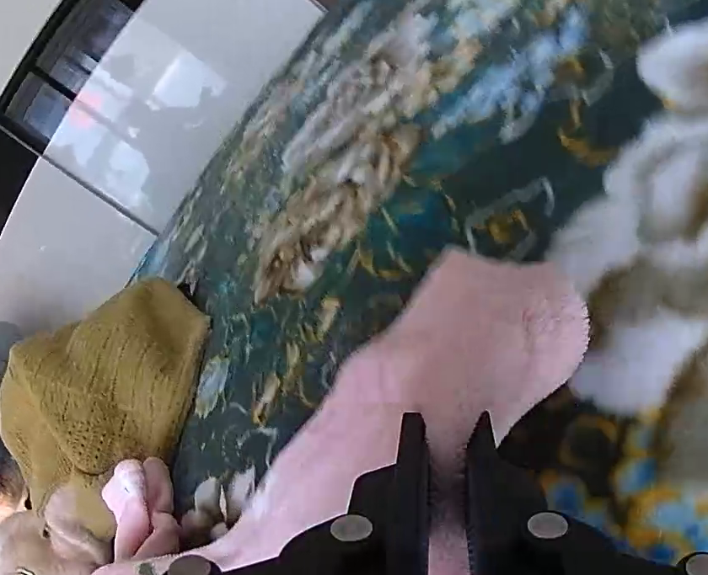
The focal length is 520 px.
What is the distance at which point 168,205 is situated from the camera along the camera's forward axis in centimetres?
181.9

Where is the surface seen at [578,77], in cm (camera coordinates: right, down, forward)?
(11.5, -11.3, 24.0)

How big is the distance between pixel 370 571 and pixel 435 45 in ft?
1.577

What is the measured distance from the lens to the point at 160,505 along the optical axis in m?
0.369

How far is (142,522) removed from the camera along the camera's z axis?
0.344m

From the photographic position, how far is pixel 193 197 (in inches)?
53.05

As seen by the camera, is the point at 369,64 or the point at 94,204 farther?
the point at 94,204

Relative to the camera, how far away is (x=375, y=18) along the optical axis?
29.99 inches

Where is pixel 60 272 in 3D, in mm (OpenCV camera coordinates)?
(-1140, -61, 1765)

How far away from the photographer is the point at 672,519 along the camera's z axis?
11.1 cm

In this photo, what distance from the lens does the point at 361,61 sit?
0.652m

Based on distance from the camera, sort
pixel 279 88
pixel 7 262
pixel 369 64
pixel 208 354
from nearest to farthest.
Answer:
pixel 208 354 < pixel 369 64 < pixel 279 88 < pixel 7 262

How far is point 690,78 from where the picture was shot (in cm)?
17.2

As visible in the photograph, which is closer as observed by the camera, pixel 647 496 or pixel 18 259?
pixel 647 496

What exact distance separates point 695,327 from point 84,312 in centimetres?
207.0

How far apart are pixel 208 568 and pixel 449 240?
216 mm

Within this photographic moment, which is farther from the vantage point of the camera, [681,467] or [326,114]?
[326,114]

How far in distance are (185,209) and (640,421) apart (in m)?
1.351

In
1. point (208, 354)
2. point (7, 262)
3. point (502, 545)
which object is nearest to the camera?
point (502, 545)

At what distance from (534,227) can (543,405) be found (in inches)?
3.29

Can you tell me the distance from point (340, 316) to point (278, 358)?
0.254 feet

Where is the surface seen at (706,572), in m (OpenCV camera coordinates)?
(0.051, 0.044, 0.056)

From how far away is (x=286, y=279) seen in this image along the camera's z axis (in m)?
0.431
